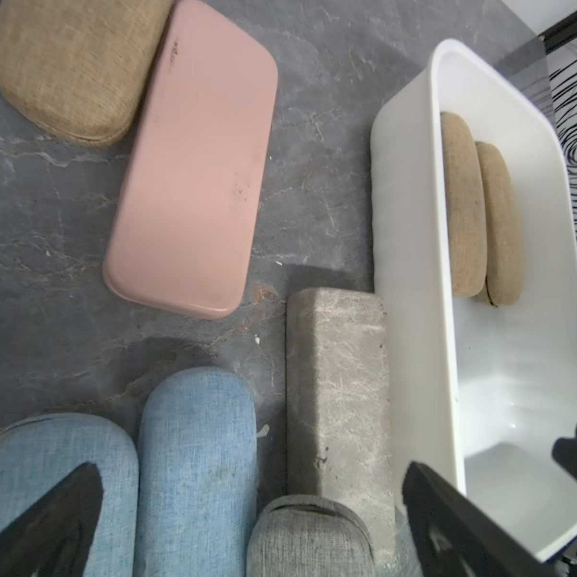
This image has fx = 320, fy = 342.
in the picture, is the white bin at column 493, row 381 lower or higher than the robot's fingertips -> Higher.
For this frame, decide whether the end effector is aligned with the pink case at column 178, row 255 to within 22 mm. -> No.
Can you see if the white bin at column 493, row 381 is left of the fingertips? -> No.
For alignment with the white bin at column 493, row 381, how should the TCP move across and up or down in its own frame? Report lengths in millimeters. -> 259 mm to the right, then 152 mm down.
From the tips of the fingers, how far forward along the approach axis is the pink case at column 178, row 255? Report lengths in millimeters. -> 85 mm.
